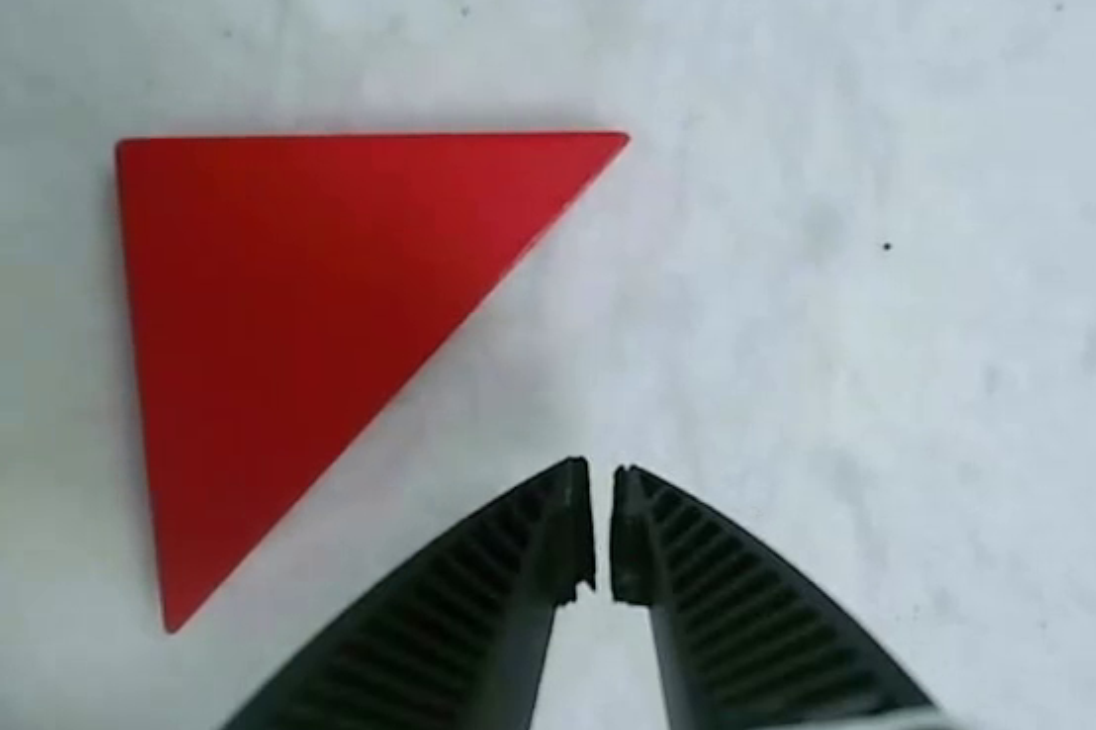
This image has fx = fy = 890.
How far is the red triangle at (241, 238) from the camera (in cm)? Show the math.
Physical span ≈ 4.8 cm
Edges: (134, 139), (402, 387)
Span in the image = √((402 - 134)² + (387 - 139)²) = 365 px
Depth = focal length × physical span / span in the image = 890 × 4.8 / 365 = 11.7 cm
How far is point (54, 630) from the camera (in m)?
0.133
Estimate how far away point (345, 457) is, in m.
0.136
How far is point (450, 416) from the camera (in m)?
0.138
